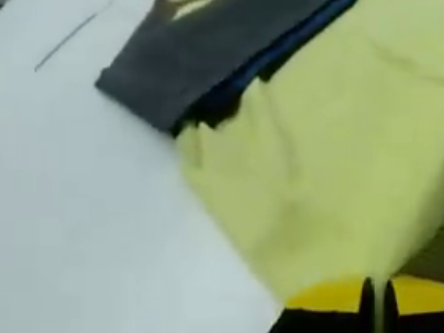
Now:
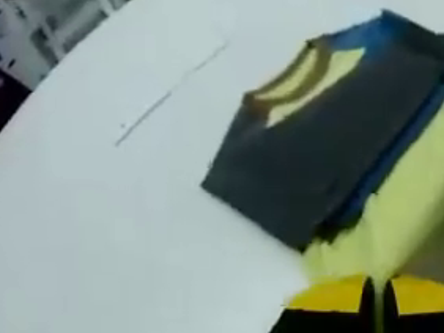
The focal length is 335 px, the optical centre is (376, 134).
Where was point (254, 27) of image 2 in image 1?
out of view
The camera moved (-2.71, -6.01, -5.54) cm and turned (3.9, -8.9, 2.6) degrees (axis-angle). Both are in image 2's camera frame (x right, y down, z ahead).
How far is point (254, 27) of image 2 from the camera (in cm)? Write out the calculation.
Match in image 1: out of view, so can't triangulate
Depth by eye ≈ 51.1 cm
